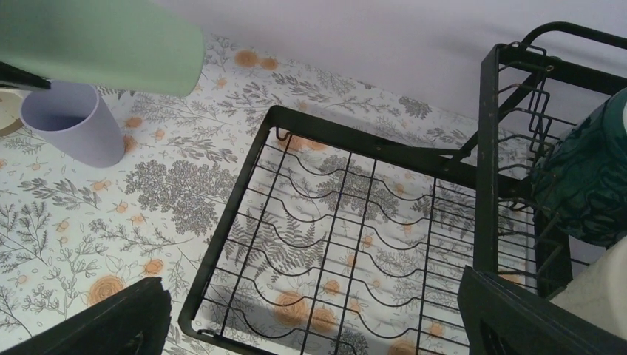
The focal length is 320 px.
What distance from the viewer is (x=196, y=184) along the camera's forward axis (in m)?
0.44

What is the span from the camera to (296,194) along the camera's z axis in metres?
0.45

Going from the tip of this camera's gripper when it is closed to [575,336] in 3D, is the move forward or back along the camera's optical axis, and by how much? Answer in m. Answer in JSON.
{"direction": "back", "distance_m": 0.037}

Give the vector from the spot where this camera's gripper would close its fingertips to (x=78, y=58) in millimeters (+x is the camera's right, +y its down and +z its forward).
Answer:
(-155, -113, 108)

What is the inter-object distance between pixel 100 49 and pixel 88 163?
265 mm

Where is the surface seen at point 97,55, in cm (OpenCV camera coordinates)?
(-14.5, -8.3, 20.9)

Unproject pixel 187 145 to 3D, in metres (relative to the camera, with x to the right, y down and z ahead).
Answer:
(-0.186, -0.051, 0.462)

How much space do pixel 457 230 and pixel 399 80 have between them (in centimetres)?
25.7

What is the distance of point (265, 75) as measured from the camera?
0.54 metres

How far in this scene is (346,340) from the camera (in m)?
0.37

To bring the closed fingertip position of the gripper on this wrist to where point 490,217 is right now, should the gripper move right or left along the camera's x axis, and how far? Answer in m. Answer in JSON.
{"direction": "right", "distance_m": 0.103}

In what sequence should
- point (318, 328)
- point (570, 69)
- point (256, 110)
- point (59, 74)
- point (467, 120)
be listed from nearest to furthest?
1. point (59, 74)
2. point (570, 69)
3. point (318, 328)
4. point (256, 110)
5. point (467, 120)

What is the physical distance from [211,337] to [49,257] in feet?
0.76

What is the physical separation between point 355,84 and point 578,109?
0.34 m

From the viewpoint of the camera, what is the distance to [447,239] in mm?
444

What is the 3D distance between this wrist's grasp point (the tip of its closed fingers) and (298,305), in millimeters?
313

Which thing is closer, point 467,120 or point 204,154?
point 204,154

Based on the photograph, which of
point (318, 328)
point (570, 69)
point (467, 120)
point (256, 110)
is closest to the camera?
point (570, 69)

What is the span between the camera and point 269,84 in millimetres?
529

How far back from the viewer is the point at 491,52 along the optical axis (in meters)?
0.25

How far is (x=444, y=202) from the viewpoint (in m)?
0.47

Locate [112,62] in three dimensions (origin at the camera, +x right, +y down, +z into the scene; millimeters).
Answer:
(-139, -81, 216)

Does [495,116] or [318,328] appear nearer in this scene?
[495,116]

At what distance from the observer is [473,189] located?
48.2cm

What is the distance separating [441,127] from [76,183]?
1.804 feet

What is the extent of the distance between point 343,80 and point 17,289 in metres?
0.53

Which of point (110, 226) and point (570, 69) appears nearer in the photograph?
point (570, 69)
